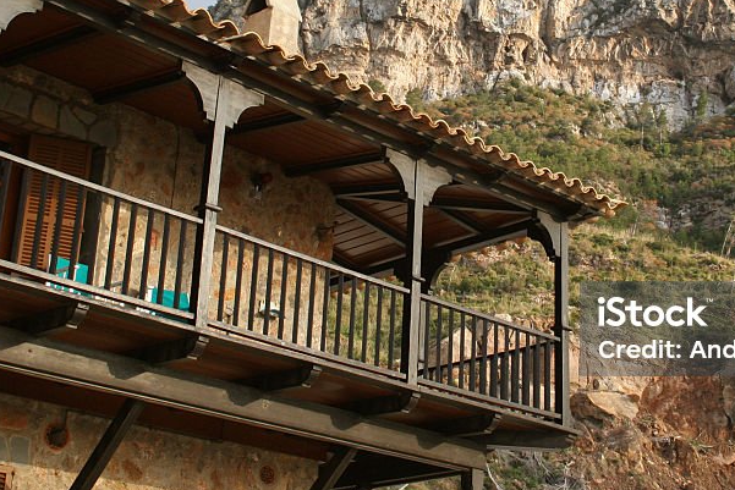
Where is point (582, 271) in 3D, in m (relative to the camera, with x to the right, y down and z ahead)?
(6.86, 0.87, 39.69)

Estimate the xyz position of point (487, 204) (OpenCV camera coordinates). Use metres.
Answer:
(1.22, -0.41, 12.67)

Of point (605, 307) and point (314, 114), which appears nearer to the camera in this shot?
point (314, 114)

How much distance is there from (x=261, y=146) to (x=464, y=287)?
2529 centimetres

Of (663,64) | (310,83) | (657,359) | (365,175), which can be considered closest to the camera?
(310,83)

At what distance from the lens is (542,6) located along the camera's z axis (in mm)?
63298

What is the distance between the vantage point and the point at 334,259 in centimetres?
1537

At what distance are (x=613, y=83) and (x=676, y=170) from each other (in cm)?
1091

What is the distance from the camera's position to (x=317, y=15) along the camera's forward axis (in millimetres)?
60775

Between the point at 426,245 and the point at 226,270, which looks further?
the point at 426,245

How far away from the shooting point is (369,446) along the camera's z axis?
11.2m

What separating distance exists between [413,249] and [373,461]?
9.09 ft

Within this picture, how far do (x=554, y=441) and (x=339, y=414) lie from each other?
2.46 meters

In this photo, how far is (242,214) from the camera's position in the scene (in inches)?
473

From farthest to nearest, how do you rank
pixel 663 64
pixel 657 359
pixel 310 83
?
pixel 663 64
pixel 657 359
pixel 310 83

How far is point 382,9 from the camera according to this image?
200ft

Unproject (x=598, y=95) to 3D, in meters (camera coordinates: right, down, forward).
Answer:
(11.20, -7.23, 60.00)

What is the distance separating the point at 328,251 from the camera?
42.2 feet

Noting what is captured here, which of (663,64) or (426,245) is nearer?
(426,245)

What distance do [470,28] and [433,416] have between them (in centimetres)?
5155

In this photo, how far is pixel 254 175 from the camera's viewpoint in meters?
12.2

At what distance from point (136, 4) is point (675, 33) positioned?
181 feet

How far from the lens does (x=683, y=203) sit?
48.2 m
